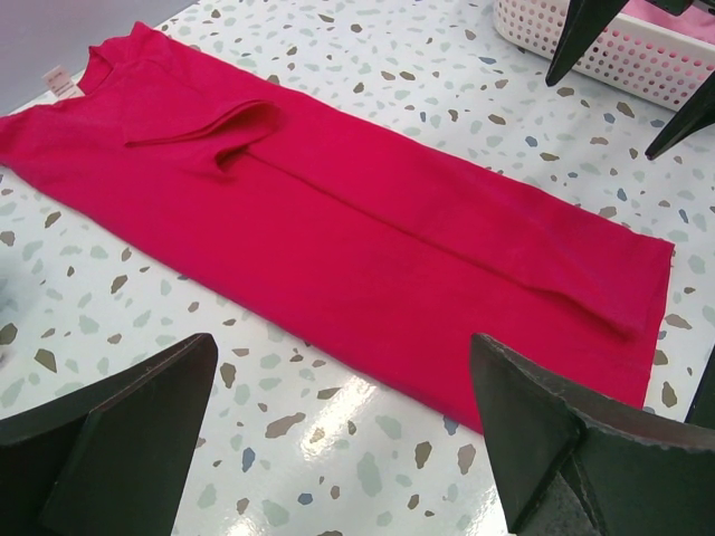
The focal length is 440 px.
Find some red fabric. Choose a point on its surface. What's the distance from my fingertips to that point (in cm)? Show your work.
Where the fingertips would meet: at (340, 343), depth ≈ 14.8 cm
Red fabric: at (369, 240), depth ≈ 39.1 cm
Forward = object depth - fingertip depth = 39.1 - 14.8 = 24.3 cm
Right of the fingertips ≈ 1.2 cm
Down from the fingertips ≈ -5.2 cm
Distance = √(forward² + right² + down²) = √(24.3² + 1.2² + (-5.2)²) = 24.9 cm
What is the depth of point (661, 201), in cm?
41.8
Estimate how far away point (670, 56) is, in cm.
43.2
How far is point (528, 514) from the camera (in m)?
0.097
